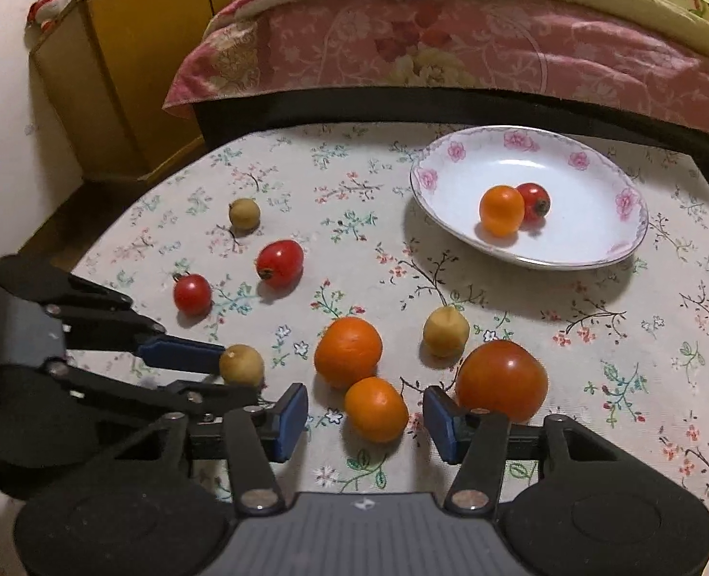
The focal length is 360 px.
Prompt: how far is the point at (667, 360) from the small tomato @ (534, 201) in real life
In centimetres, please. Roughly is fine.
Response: 14

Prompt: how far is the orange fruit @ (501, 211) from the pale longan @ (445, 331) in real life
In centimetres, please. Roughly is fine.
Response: 10

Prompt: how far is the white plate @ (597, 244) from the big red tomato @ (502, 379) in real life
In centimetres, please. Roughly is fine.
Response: 15

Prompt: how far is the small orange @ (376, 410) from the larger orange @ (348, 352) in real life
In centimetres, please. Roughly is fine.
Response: 3

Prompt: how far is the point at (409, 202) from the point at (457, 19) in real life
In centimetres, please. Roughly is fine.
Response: 21

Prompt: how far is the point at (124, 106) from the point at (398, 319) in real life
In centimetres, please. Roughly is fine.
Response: 81

